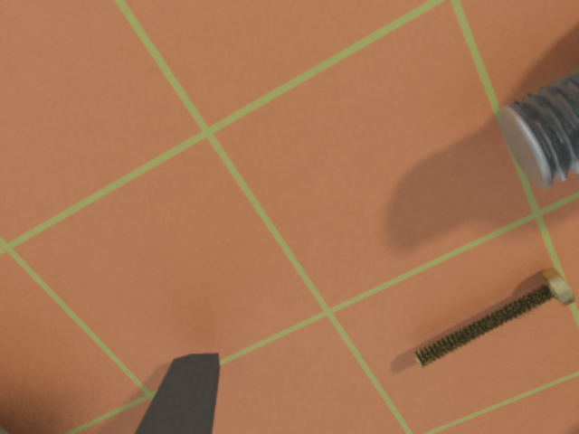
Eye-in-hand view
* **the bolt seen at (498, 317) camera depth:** 10.5 cm.
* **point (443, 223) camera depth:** 10.0 cm.
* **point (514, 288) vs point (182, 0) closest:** Point (182, 0).
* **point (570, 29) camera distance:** 8.5 cm.
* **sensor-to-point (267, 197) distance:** 9.6 cm.
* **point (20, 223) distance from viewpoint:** 9.7 cm.
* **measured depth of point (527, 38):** 8.5 cm.
